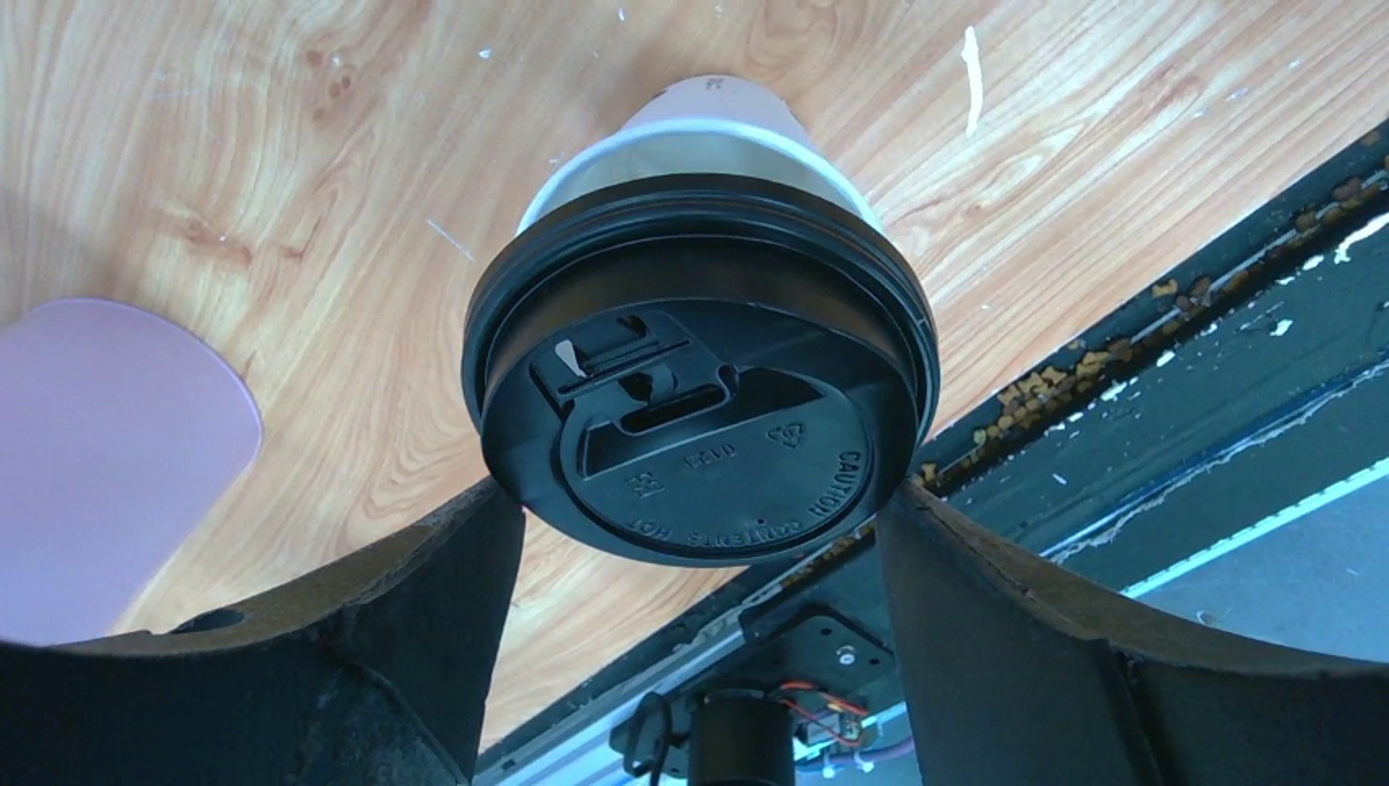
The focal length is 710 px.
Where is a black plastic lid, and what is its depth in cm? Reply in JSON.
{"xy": [701, 372], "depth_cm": 11.1}
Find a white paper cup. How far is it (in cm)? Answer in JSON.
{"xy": [716, 126], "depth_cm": 13.8}
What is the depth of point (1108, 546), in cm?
34.9
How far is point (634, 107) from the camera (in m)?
0.241
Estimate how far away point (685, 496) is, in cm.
13.1
